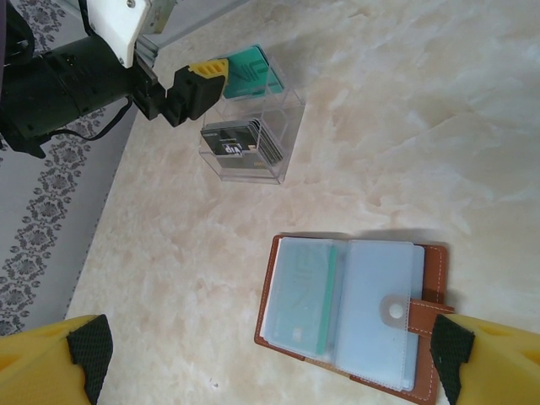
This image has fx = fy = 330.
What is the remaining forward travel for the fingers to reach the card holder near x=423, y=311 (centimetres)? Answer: About 9.2 centimetres.
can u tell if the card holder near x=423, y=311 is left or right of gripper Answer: Right.
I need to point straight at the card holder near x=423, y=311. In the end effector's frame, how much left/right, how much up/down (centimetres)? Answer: 9.8 centimetres right and 8.1 centimetres down.
